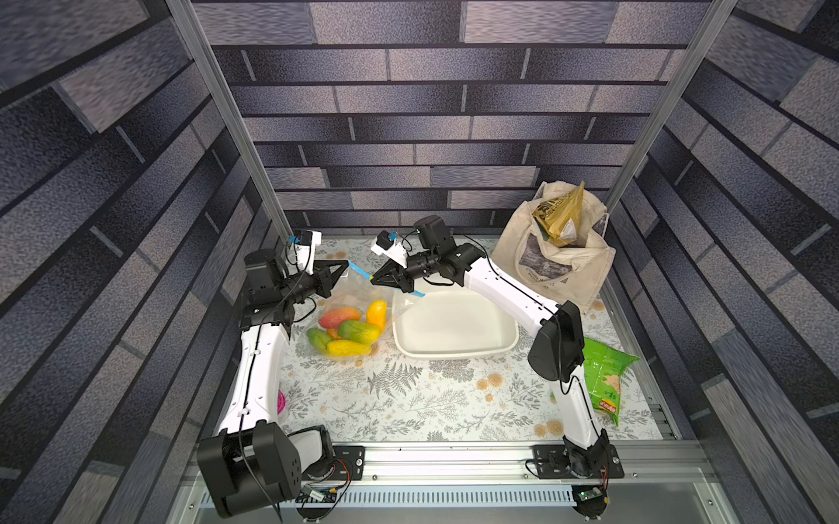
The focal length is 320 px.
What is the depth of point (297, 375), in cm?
89.4
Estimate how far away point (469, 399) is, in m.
0.85
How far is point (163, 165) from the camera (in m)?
0.67
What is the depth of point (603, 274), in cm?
93.0
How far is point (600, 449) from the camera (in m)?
0.66
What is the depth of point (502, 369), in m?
0.91
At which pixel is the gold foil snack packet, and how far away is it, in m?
(556, 217), 0.948 m
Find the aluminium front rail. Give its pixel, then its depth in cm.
(461, 464), 77.4 cm
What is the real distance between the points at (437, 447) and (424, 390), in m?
0.14
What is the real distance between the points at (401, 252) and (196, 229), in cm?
50.9
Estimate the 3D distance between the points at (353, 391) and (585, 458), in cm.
57.0
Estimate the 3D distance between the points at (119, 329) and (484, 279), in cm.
67.6
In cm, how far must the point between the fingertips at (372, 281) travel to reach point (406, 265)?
10.8
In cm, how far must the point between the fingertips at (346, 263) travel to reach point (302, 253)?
11.8
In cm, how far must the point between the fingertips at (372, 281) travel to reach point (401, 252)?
12.1
